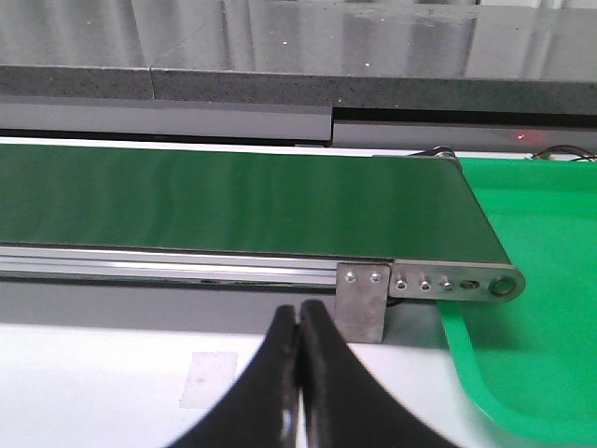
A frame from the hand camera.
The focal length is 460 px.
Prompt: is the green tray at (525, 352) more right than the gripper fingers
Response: yes

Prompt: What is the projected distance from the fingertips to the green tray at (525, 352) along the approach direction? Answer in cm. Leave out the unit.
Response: 16.4

